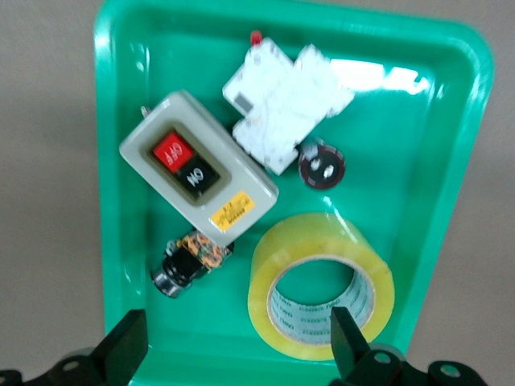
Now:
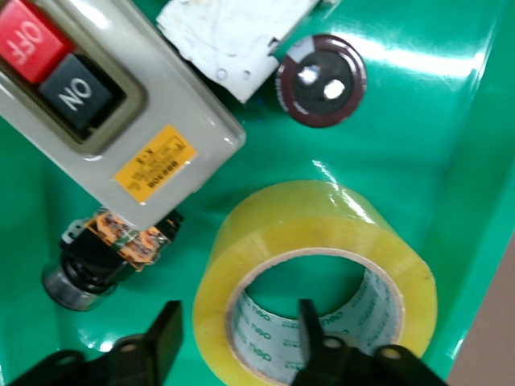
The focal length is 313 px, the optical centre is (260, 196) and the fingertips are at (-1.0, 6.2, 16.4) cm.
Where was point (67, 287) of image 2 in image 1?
[168, 282]
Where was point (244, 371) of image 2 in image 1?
[278, 333]
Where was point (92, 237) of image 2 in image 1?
[185, 251]
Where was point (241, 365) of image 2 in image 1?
[276, 329]
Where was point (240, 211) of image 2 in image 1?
[273, 234]
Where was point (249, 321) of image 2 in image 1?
[278, 304]
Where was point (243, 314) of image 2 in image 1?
[274, 300]
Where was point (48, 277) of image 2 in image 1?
[155, 275]
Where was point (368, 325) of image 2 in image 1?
[356, 305]
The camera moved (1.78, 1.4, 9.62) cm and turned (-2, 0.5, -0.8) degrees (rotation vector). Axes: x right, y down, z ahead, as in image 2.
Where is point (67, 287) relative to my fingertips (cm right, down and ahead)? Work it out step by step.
Same point in image 1: (168, 282)
Lens distortion: small
Without the rotation = (168, 282) rotated by (2, -0.5, 0.8) degrees = (165, 269)
Shift in x = 165 - 67 = 98 px
Pixels from centre = 165 - 260 = -95 px
Depth = (focal length * move right - pixels from centre * move ahead) / shift = (313 * 1.78 - (-95) * 9.62) / 98 = (557.14 - (-913.9)) / 98 = 1471.04 / 98 = 15.0 cm
Right of the camera = (x - centre x) * depth / focal length = (67 - 260) * 15.0 / 313 = -9.2 cm
Down from the camera = (y - centre y) * depth / focal length = (287 - 196) * 15.0 / 313 = 4.4 cm
Offset = (right, down, depth) - fingertips = (-9.2, 4.4, 15.0) - (-1.0, 6.2, 16.4) = (-8.2, -1.8, -1.4) cm
Would closing now pinch that exact spot? no
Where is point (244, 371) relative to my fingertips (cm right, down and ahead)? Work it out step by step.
Same point in image 1: (278, 333)
Lens distortion: small
Without the rotation = (278, 333) rotated by (2, -0.5, 0.8) degrees = (273, 320)
Shift in y = 320 - 371 = -51 px
Pixels from centre = 320 - 196 = 124 px
Depth = (focal length * move down - pixels from centre * move ahead) / shift = (313 * 1.4 - 124 * 9.62) / (-51) = (438.2 - 1192.88) / (-51) = -754.68 / (-51) = 14.8 cm
Right of the camera = (x - centre x) * depth / focal length = (244 - 260) * 14.8 / 313 = -0.8 cm
Down from the camera = (y - centre y) * depth / focal length = (371 - 196) * 14.8 / 313 = 8.3 cm
Offset = (right, down, depth) - fingertips = (-0.8, 8.3, 14.8) - (-1.0, 6.2, 16.4) = (0.2, 2.1, -1.6) cm
Would closing now pinch that exact spot? no
